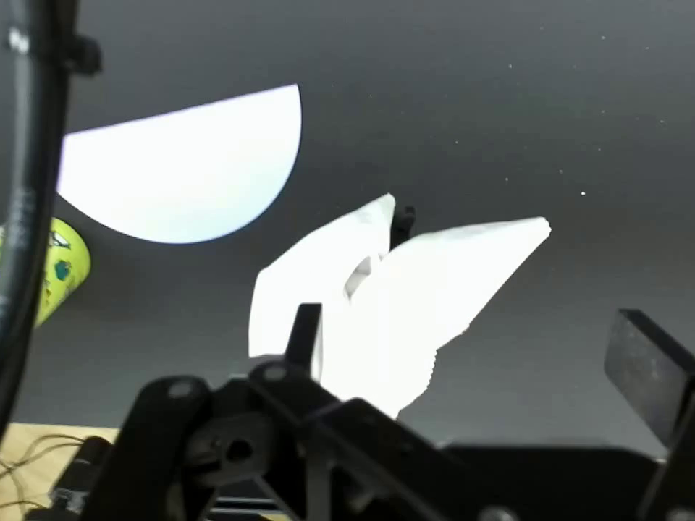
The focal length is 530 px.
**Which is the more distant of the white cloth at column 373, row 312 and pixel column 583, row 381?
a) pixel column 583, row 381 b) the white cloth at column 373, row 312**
a

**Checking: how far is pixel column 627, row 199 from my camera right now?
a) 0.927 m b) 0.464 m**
b

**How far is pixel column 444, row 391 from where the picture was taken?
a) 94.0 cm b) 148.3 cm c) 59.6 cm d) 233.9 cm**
c

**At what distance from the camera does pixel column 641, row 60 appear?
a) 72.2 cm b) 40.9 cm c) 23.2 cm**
b

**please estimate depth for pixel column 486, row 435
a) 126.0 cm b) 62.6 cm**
b

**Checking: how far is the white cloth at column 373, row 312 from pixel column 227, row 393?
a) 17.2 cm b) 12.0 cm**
b

